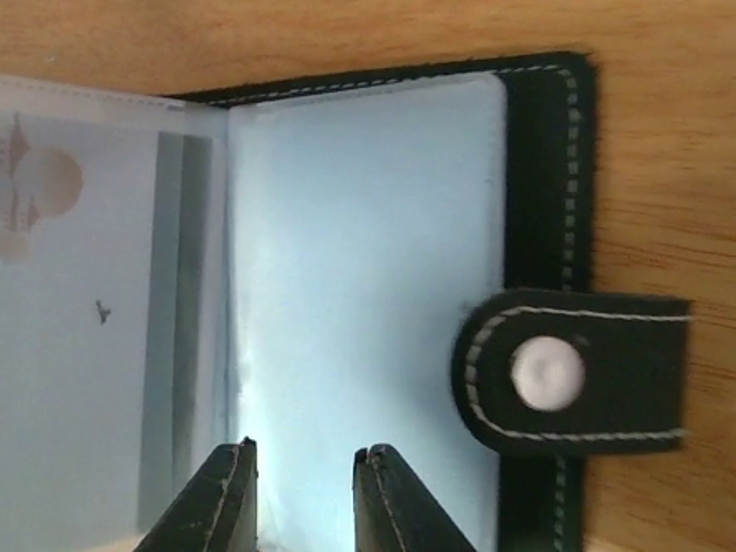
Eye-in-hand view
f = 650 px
Input: Guess how far the open holder at column 534, row 163 is from the lens. Answer in mm. Roughly is fine.
Output: ~114 millimeters
